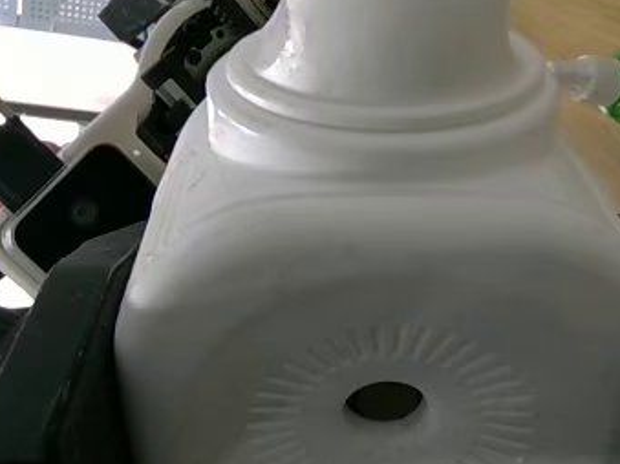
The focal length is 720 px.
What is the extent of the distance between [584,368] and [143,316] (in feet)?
0.140

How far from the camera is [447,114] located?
0.066m

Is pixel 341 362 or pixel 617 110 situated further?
pixel 617 110

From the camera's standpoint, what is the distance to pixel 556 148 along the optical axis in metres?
0.073

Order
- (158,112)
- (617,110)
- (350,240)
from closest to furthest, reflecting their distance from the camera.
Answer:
(350,240) → (158,112) → (617,110)

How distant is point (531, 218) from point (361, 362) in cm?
2.2

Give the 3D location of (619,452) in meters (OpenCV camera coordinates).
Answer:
(0.032, 0.023, 0.077)

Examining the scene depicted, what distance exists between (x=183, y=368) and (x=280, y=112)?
26 millimetres

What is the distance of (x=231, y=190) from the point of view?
2.72 inches

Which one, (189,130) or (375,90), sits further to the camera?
(189,130)

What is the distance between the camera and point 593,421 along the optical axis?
0.246 ft

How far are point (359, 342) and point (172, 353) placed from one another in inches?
0.70

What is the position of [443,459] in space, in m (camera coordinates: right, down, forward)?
(0.014, 0.024, 0.080)

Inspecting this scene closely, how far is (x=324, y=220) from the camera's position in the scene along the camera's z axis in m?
0.064

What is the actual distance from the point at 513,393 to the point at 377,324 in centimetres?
1.7

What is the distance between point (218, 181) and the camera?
0.071m

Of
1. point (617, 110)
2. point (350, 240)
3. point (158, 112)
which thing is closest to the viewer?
point (350, 240)

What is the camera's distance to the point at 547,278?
66mm

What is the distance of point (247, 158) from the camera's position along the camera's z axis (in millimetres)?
71

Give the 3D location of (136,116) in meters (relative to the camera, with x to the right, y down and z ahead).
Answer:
(-0.050, -0.033, 0.203)

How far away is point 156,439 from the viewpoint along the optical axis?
75 mm
